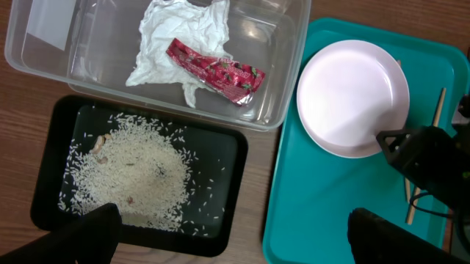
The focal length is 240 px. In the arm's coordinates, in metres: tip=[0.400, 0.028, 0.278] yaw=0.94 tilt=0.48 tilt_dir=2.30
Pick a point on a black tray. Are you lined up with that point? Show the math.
Black tray: pixel (219, 144)
Going straight down, the gripper lands at: (216, 156)
Offset right in the image ~ 0.005 m
Offset up in the image ~ 0.020 m
Image right, in the arm's axes = (cos(yaw), sin(yaw)) = (cos(0.94), sin(0.94)) = (0.590, 0.808)
Image up, in the arm's axes = (-sin(yaw), cos(yaw)) = (-0.808, 0.590)
Move = offset right * image right + offset up * image up = 0.005 * (0.590, 0.808) + 0.020 * (-0.808, 0.590) = (-0.013, 0.016) m
Goal = tip + move = (0.400, 0.028) + (-0.013, 0.016) = (0.387, 0.044) m
Length of the move = sqrt((-0.013)**2 + 0.016**2) = 0.021 m
Lined up (within 0.02 m)? 0.021 >= 0.02, so no
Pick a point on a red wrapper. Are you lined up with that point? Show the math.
Red wrapper: pixel (236, 79)
Going straight down, the gripper lands at: (216, 156)
Offset right in the image ~ 0.027 m
Offset up in the image ~ 0.112 m
Image right, in the arm's axes = (cos(yaw), sin(yaw)) = (cos(0.94), sin(0.94)) = (0.590, 0.808)
Image up, in the arm's axes = (-sin(yaw), cos(yaw)) = (-0.808, 0.590)
Move = offset right * image right + offset up * image up = 0.027 * (0.590, 0.808) + 0.112 * (-0.808, 0.590) = (-0.075, 0.088) m
Goal = tip + move = (0.400, 0.028) + (-0.075, 0.088) = (0.325, 0.116) m
Length of the move = sqrt((-0.075)**2 + 0.088**2) = 0.116 m
Lined up (within 0.02 m)? 0.116 >= 0.02, so no
